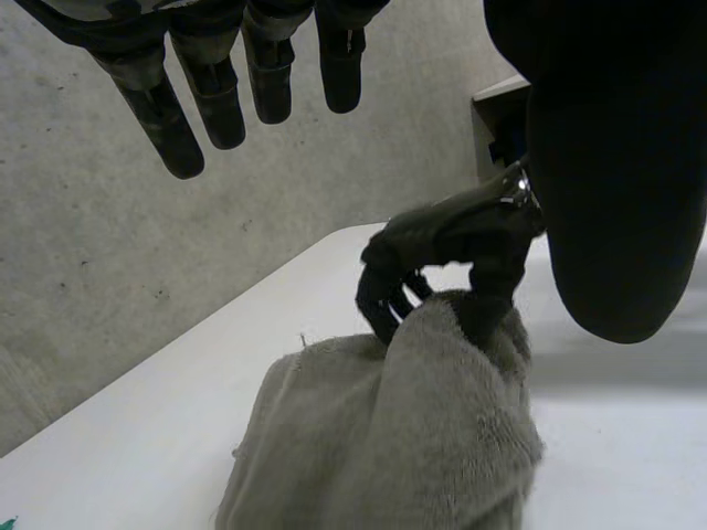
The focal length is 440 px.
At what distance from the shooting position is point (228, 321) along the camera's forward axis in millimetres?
685

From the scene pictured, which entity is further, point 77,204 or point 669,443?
point 77,204

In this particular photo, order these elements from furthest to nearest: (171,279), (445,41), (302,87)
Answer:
(445,41)
(302,87)
(171,279)

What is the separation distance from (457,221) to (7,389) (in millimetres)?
584

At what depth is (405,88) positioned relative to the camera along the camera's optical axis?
1.290 metres

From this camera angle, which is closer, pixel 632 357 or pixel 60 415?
pixel 632 357

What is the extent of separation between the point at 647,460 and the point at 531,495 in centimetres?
6.8

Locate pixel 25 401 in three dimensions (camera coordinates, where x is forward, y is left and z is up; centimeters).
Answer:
(54.0, 41.3, -16.7)

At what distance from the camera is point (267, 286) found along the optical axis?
0.787 m

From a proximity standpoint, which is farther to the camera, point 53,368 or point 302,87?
point 302,87

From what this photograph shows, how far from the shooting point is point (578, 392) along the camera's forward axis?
0.310 m

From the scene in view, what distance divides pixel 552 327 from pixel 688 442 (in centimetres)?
15.1

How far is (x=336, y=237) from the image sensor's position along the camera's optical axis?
943 mm

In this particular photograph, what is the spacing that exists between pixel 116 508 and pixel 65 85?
0.544m

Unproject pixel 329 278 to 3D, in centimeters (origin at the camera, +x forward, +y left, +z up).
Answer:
(70.7, 4.0, -1.6)

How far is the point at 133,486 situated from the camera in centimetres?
37.6

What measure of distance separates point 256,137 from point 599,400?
743 mm

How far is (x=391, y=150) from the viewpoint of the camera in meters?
1.218

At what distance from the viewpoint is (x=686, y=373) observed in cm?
29.3

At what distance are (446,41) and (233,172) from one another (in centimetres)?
110.2

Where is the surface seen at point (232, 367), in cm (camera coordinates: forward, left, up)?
(52.6, 14.8, -12.0)

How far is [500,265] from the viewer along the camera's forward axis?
24.2 centimetres

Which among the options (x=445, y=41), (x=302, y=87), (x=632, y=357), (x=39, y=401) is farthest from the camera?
(x=445, y=41)
